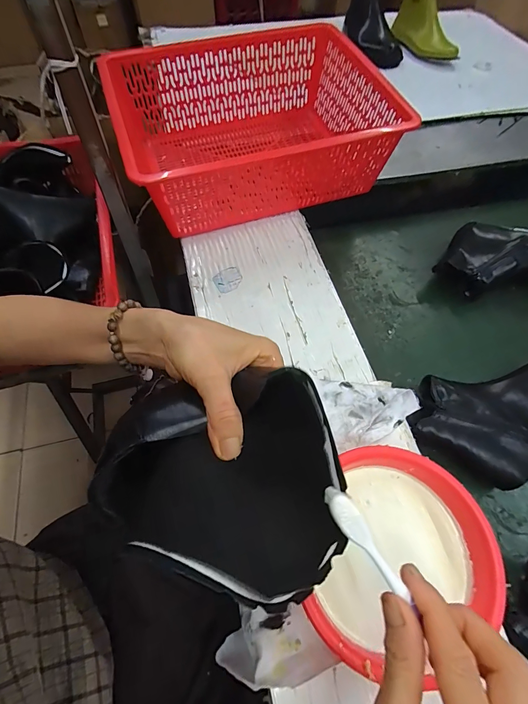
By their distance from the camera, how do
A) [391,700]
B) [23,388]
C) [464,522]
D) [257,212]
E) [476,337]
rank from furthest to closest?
1. [23,388]
2. [257,212]
3. [476,337]
4. [464,522]
5. [391,700]

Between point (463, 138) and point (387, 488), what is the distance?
0.867 meters

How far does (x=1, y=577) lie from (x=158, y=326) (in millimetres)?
195

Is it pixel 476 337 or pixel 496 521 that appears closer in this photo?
pixel 496 521

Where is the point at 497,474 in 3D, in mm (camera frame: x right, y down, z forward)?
(294, 155, 424)

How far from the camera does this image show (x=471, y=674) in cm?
16.8

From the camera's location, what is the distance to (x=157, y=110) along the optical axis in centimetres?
70.6

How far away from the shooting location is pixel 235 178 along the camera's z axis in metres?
0.525

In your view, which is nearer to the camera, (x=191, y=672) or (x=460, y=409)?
(x=191, y=672)

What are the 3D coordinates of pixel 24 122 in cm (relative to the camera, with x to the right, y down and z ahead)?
(-98.8, -94.4, 139.4)

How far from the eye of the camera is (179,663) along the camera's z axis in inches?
13.48

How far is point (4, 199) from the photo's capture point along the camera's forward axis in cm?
55.9

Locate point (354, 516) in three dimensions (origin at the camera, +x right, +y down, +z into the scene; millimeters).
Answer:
(55, 100, 203)

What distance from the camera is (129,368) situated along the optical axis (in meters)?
0.305

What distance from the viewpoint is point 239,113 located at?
769 mm

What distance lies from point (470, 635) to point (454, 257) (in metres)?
0.555

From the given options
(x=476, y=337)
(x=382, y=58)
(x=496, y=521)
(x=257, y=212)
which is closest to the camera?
(x=496, y=521)

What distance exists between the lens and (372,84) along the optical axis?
62.6cm

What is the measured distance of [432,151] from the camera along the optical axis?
776mm

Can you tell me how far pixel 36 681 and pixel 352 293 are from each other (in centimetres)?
59.8

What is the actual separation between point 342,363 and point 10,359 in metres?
0.400

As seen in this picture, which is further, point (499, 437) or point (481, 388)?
point (481, 388)

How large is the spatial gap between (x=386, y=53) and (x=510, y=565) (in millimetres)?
1204
